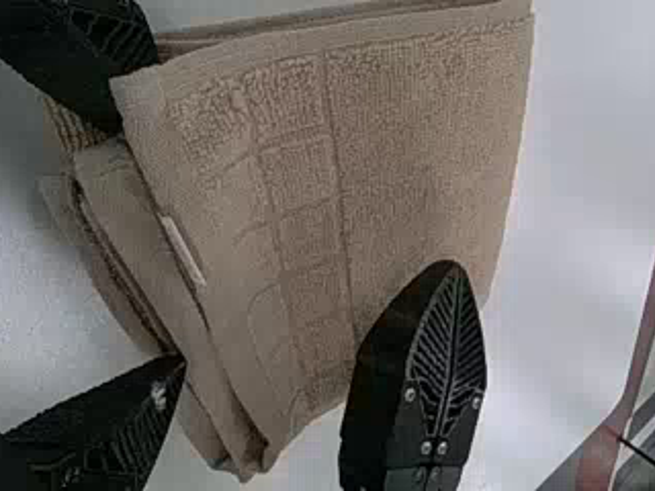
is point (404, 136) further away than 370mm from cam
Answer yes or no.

no

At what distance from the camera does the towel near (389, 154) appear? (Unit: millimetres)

195mm

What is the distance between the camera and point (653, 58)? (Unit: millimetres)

326mm

